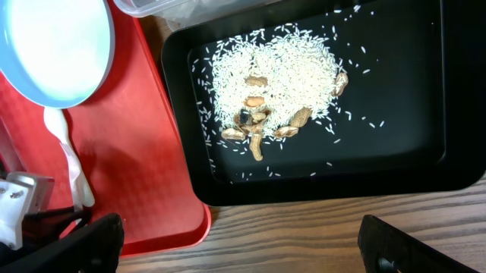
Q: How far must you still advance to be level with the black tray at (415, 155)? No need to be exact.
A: Roughly 6 in ahead of the tips.
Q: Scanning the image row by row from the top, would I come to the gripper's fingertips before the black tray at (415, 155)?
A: No.
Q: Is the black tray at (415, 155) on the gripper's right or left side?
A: It's right for the black tray at (415, 155).
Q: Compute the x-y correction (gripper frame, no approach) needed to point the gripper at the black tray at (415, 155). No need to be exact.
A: It's 7 in to the right and 2 in down in the gripper's frame.
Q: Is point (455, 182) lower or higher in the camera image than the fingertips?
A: Point (455, 182) is higher in the camera image.
